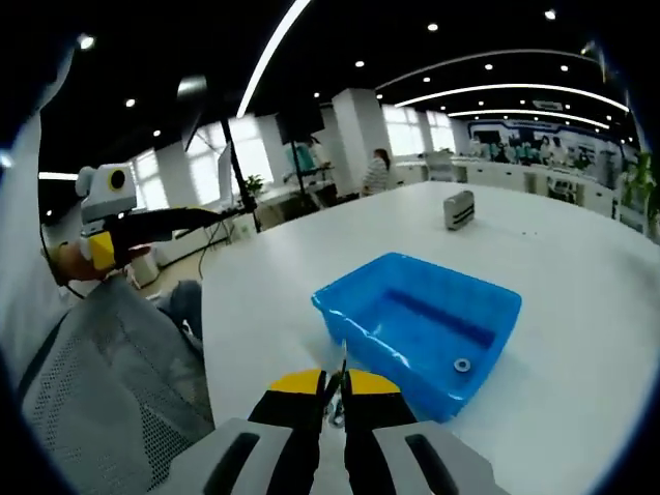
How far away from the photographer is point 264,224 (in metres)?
3.465

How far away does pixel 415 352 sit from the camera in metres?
0.172

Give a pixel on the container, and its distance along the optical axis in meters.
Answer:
[423,315], 0.214 meters

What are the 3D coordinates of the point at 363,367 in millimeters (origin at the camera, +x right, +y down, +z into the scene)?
(30, 107, 174)

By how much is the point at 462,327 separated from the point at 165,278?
414.2cm

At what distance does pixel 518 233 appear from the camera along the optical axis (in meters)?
0.338

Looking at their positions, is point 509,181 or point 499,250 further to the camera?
point 509,181

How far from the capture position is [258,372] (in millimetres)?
188

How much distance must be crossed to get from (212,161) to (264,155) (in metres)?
1.096

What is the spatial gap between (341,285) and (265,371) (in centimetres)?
11.9

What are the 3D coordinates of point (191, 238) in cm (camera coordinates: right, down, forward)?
(-277.0, -22.4, 375.6)

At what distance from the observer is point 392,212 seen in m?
0.624

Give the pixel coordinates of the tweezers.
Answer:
(340, 375)

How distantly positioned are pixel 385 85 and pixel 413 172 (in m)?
2.333

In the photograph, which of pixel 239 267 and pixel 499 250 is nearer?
pixel 499 250

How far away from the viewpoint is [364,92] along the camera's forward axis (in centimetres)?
351.6

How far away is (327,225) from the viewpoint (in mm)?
635

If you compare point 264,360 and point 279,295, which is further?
point 279,295

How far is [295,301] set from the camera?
298 millimetres
